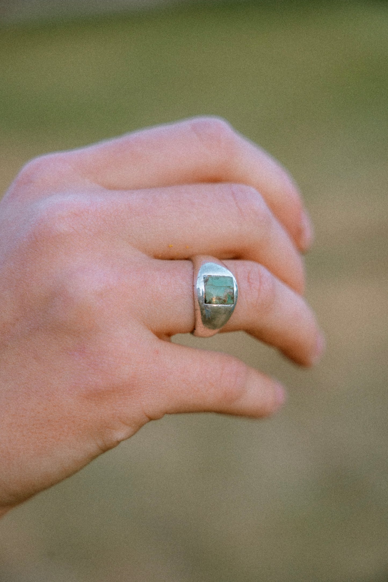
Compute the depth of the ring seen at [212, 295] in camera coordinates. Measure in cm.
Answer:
The camera sees the ring seen at [212, 295] at a depth of 17.2 cm.
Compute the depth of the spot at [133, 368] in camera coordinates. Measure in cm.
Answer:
The camera sees the spot at [133, 368] at a depth of 16.9 cm.
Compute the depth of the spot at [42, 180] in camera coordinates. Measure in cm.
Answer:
The camera sees the spot at [42, 180] at a depth of 19.3 cm.
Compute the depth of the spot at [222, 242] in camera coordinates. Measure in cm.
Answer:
The camera sees the spot at [222, 242] at a depth of 18.5 cm.
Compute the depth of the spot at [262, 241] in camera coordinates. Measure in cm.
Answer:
The camera sees the spot at [262, 241] at a depth of 19.2 cm.
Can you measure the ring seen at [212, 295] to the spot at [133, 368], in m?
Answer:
From the ring seen at [212, 295] to the spot at [133, 368] it is 0.028 m.
